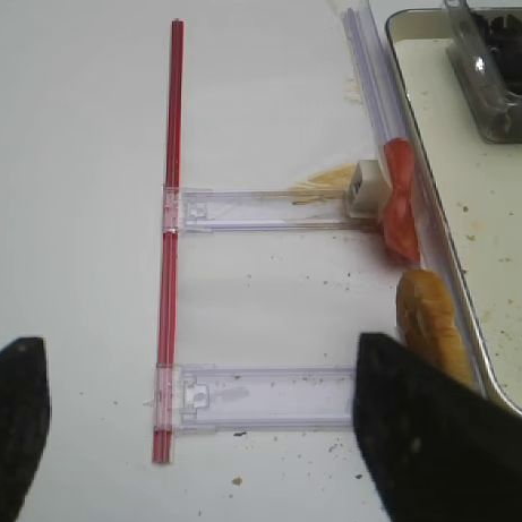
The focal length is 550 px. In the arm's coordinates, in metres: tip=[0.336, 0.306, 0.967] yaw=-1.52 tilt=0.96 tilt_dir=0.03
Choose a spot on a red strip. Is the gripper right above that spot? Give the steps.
Red strip: at (168, 297)
Spot straight below the gripper: (190, 518)
Gap right in the image: about -0.014 m
Gap up in the image: about 0.132 m
Image right, in the arm's axes = (cos(yaw), sin(yaw)) = (cos(-1.52), sin(-1.52)) = (0.051, -0.999)
Image up, in the arm's axes = (-sin(yaw), cos(yaw)) = (0.999, 0.051)
Move = gap right * image right + gap up * image up = -0.014 * (0.051, -0.999) + 0.132 * (0.999, 0.051) = (0.131, 0.021) m
New position = tip + move = (0.336, 0.306) + (0.131, 0.021) = (0.467, 0.327) m
Distance to move = sqrt(0.131^2 + 0.021^2) = 0.133 m
Lined up (within 0.02 m)? 0.133 >= 0.02, so no
